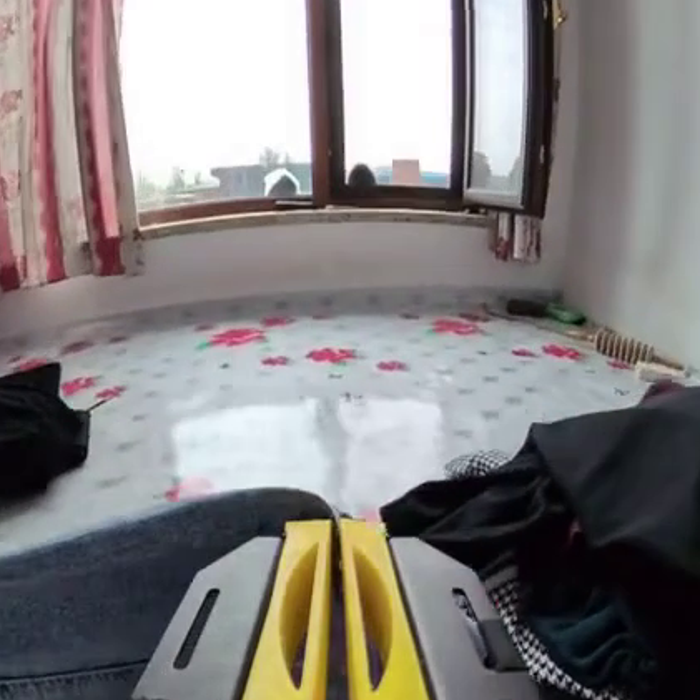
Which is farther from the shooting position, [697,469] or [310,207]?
[310,207]

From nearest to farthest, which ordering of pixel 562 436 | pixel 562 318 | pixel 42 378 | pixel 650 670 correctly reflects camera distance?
pixel 650 670 → pixel 562 436 → pixel 42 378 → pixel 562 318

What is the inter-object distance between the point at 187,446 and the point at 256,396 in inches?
9.76

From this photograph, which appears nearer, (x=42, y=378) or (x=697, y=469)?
(x=697, y=469)

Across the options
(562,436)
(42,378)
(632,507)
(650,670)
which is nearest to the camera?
(650,670)

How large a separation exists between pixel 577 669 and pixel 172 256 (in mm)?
1759

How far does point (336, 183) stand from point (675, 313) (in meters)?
1.37

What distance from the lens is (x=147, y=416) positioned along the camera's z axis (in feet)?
3.12

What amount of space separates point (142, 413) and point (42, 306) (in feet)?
3.50

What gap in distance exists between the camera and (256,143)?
191.9 centimetres

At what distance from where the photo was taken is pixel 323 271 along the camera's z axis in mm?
1848

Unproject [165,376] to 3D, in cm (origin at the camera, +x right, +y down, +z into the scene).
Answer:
(-47.9, 4.9, 118.5)

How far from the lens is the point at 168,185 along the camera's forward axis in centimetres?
187.3

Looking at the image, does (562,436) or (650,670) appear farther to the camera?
(562,436)

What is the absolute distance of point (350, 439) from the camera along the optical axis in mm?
849

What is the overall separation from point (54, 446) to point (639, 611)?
86.3cm

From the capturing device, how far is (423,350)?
1.38 meters

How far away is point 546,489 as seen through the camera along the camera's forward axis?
0.49 m

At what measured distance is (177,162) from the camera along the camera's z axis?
1.86m

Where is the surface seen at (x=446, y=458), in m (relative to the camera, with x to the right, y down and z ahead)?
(0.169, 0.180, 0.792)

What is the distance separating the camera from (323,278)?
6.084ft

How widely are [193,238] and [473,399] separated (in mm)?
1195

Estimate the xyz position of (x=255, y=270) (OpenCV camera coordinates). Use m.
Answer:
(-0.347, -0.311, 1.795)
